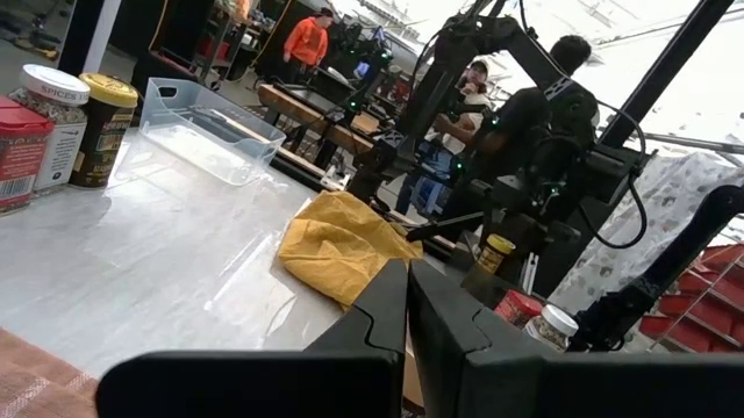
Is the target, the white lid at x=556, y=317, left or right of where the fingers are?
right

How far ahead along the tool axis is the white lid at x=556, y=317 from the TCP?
about 11.8 in

